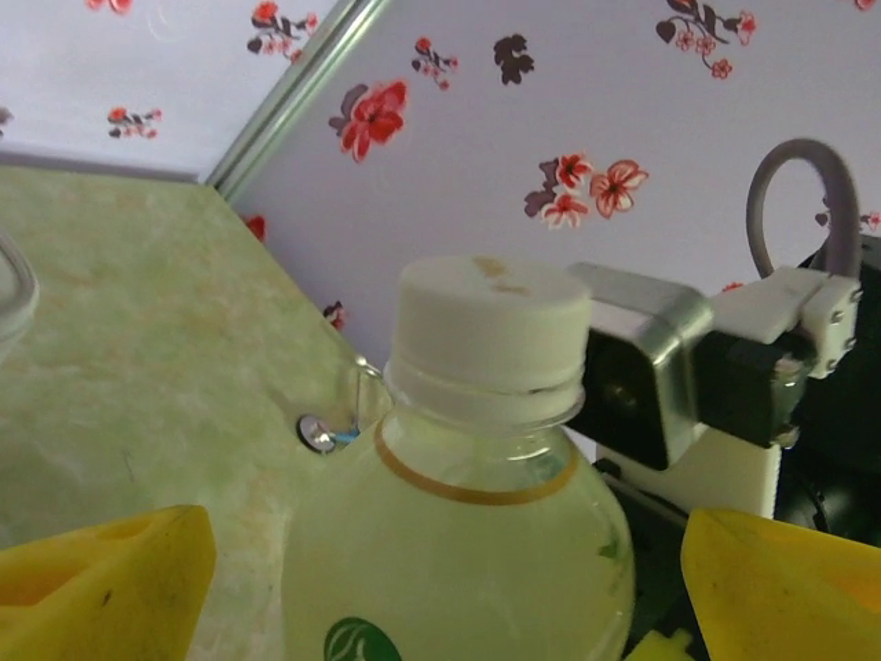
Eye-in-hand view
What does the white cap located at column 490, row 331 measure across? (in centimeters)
2.7 centimeters
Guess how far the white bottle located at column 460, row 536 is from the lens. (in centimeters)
7.6 centimeters
